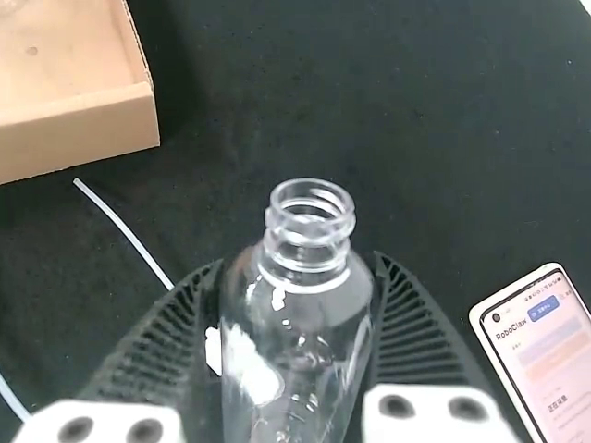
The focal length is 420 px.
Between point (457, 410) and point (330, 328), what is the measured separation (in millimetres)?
38

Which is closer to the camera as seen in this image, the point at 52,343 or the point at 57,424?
the point at 57,424

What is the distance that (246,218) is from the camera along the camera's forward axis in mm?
228

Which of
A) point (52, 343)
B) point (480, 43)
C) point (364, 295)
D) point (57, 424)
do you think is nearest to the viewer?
point (57, 424)

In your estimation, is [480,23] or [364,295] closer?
[364,295]

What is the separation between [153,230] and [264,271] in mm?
123

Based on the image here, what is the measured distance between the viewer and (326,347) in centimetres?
11.2

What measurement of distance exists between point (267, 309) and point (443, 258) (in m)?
0.166

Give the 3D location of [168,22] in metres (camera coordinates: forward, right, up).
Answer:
(0.251, -0.076, 0.119)

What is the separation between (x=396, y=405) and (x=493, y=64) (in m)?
0.289

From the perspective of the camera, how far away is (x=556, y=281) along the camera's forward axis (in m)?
0.255

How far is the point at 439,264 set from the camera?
0.246 m

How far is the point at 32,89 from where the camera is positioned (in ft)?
0.711

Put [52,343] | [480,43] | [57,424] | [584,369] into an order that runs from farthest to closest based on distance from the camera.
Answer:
[480,43] → [584,369] → [52,343] → [57,424]

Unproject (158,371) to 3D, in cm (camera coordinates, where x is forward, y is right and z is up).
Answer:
(9.3, -3.0, -3.3)

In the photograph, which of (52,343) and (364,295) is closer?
(364,295)

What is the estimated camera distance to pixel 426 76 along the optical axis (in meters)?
0.282

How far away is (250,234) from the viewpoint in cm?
22.6

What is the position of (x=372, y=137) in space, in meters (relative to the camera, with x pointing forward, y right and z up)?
(0.260, 0.047, 0.052)

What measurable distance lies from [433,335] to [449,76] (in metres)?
0.237

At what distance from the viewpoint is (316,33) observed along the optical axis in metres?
0.272

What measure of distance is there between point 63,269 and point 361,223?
0.513ft

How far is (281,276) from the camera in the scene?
0.362ft
